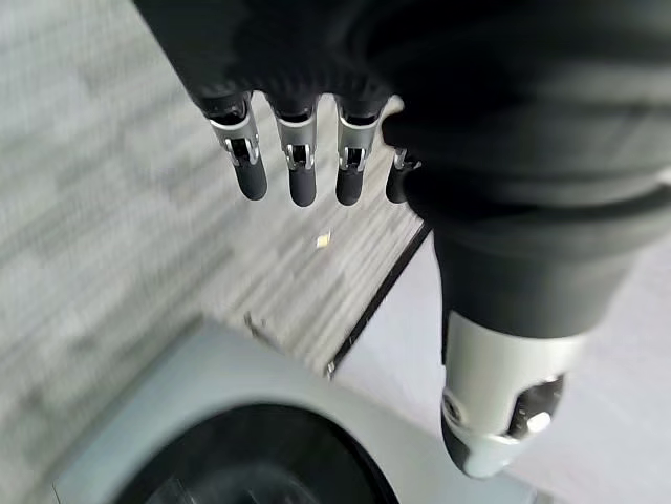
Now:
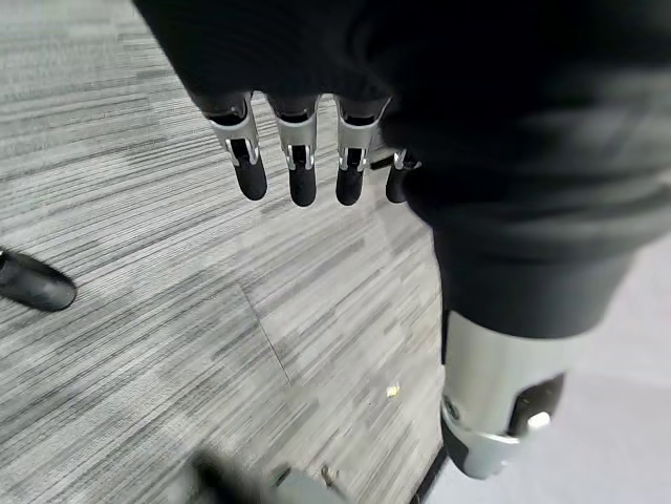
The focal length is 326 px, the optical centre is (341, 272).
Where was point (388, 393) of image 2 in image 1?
[318, 243]
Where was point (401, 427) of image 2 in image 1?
[333, 277]
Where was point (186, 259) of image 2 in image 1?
out of view
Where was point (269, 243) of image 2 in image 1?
[118, 30]
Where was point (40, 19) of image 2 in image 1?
out of view
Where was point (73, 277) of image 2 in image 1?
out of view
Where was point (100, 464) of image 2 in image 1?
out of view
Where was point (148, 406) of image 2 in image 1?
out of view
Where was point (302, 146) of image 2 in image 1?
on the gripper
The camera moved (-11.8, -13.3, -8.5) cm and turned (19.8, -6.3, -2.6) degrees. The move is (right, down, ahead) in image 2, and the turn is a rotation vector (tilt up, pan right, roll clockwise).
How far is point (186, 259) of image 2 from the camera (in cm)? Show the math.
In image 1: out of view, so can't triangulate
Depth ≈ 63.7 cm
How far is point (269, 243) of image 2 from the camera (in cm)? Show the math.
In image 1: (118, 30)
Lens distortion: small
With the camera's turn undone = (118, 30) rotated by (-19.8, 6.3, 2.6) degrees = (204, 175)
Disparity in y = 175 − 243 = -68 px
Pixels from centre = 175 − 272 = -97 px
Depth = (focal length × move down − pixels from centre × move ahead) / disparity = (326 × (-13.3) − (-97) × (-8.5)) / (-68) = (-4335.8 − 824.5) / (-68) = -5160.3 / (-68) = 75.9 cm
